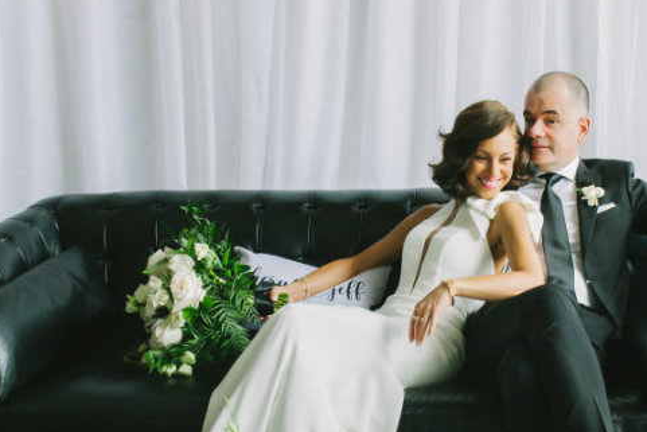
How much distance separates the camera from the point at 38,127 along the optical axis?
12.5 ft

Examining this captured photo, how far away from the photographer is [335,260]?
2.74 meters

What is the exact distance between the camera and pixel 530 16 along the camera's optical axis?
3427mm

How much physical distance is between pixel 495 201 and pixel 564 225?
24 cm

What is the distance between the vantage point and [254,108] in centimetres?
360

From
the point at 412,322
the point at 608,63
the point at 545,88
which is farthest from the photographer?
the point at 608,63

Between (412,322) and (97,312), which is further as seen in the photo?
(97,312)

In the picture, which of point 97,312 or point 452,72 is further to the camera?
point 452,72

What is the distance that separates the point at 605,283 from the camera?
2497 mm

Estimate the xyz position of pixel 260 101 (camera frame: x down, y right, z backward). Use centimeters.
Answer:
(-45, -25, -359)

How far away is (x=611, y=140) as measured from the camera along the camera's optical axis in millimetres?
3458

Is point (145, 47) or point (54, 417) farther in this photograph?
point (145, 47)

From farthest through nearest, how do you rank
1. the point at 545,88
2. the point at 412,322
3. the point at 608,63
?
the point at 608,63 → the point at 545,88 → the point at 412,322

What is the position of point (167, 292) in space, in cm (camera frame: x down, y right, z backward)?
(20, -41, -237)

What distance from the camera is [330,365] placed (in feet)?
7.01

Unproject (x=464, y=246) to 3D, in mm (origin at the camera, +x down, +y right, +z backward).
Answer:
(86, 392, -2451)

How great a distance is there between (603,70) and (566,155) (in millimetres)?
949

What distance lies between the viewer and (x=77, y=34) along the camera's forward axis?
3710mm

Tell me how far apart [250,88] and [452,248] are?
1432mm

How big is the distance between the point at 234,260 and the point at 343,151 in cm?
122

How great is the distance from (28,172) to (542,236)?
91.4 inches

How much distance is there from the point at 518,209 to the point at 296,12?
1.53m

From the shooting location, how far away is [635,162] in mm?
3532
